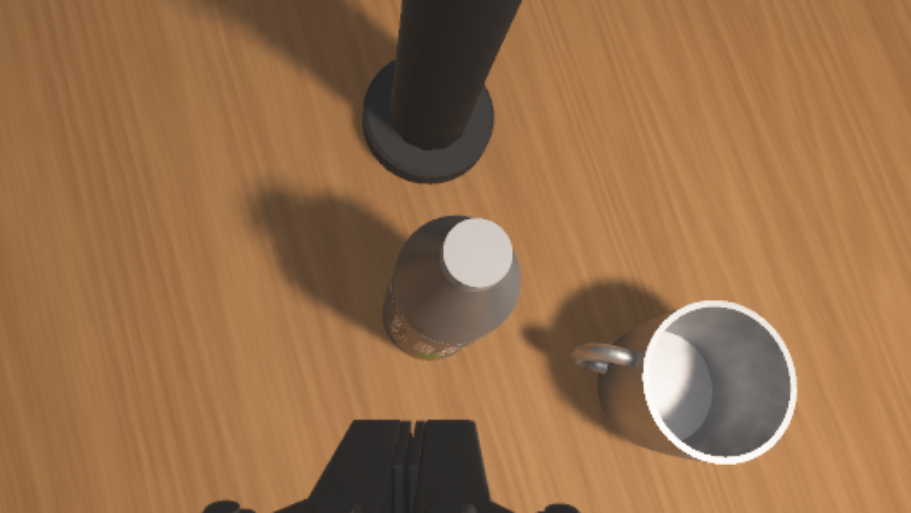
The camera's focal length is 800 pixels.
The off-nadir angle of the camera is 14 degrees.
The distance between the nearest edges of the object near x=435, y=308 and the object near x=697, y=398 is 6 cm.
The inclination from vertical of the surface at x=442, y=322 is 25 degrees.
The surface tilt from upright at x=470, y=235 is 90 degrees.
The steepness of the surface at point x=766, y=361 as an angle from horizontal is 89 degrees.
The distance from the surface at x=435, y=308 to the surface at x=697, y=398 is 25 cm.
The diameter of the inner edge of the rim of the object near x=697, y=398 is 8 cm.
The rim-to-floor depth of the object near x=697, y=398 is 9 cm.
